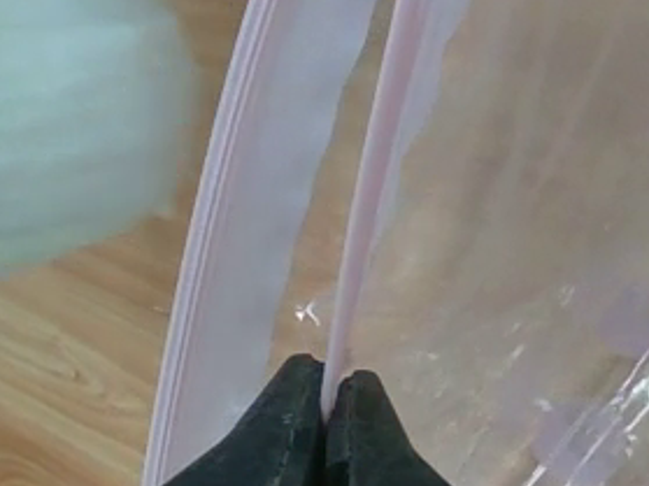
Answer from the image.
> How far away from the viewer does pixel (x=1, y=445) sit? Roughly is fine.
0.41 m
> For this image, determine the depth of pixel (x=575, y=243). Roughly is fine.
0.29 m
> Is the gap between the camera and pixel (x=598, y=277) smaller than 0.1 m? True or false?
false
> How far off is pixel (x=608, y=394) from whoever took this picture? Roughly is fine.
0.28 m
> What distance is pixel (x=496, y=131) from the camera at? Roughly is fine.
0.30 m
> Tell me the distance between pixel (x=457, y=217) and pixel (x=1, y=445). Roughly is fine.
0.22 m
